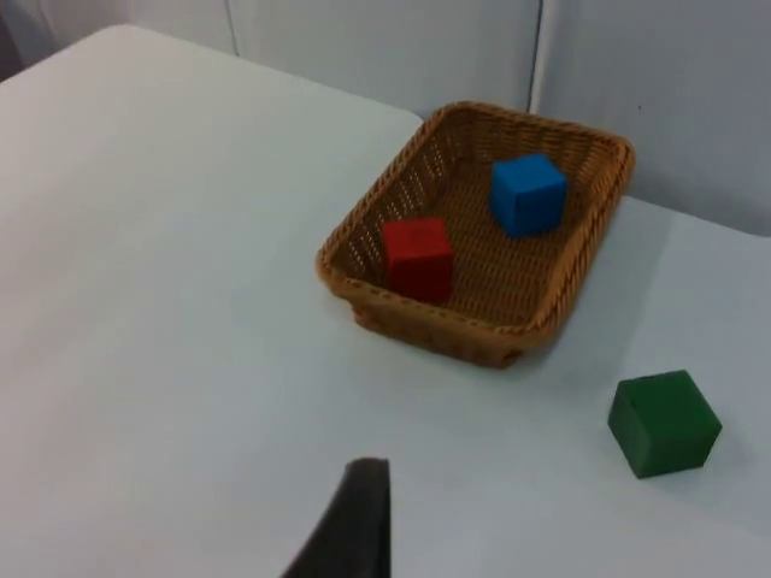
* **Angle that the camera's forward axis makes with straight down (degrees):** 46
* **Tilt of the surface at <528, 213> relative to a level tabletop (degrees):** 89
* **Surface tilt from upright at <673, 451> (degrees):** 1
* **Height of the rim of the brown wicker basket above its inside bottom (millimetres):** 56
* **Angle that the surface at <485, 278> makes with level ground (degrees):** 0
